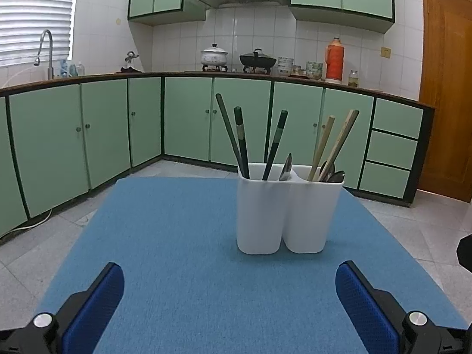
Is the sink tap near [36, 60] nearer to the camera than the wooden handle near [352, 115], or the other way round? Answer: wooden handle
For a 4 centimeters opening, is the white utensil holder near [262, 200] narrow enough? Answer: No
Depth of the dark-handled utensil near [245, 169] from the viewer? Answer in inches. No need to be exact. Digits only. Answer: 13
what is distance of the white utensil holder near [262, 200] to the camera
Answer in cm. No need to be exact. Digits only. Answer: 35
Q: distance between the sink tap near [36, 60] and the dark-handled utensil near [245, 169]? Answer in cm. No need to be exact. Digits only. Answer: 163
